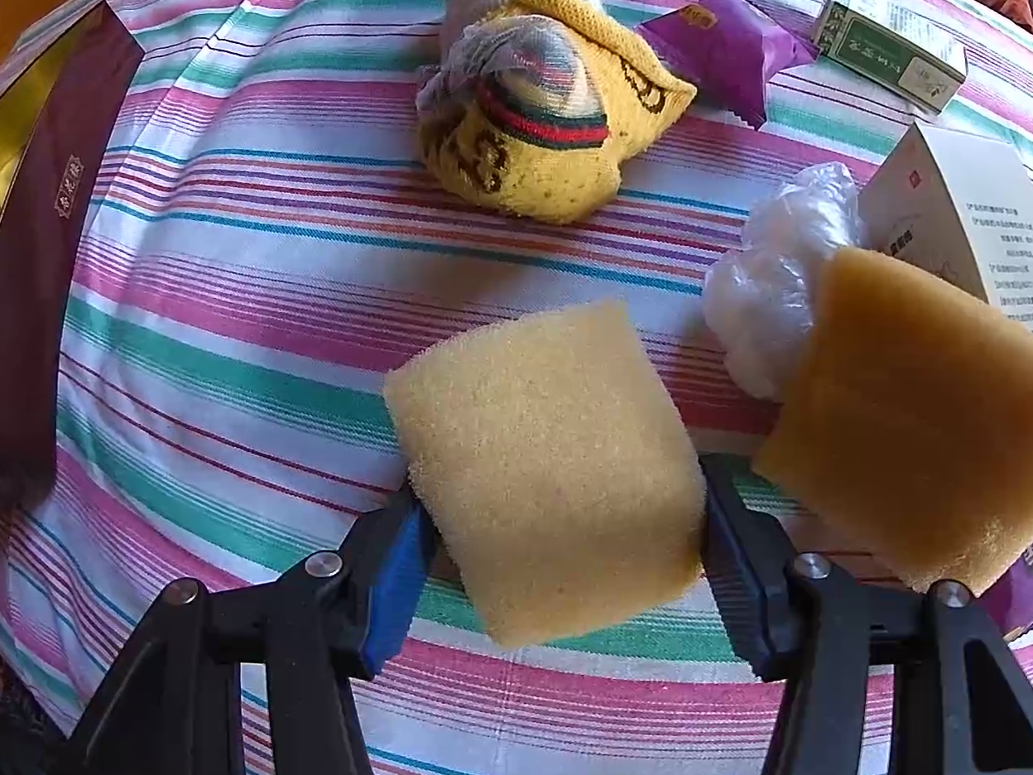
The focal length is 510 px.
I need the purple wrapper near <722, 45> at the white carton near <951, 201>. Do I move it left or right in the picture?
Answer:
Right.
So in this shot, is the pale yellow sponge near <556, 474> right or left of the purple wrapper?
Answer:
Left.
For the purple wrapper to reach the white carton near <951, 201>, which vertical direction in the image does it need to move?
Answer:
Down.
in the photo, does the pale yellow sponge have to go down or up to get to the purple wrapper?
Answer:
Up.
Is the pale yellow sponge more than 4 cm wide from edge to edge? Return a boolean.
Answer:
True
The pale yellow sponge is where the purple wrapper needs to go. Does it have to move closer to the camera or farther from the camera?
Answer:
Closer.
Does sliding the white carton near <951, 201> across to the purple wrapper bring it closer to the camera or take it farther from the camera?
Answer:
Farther.
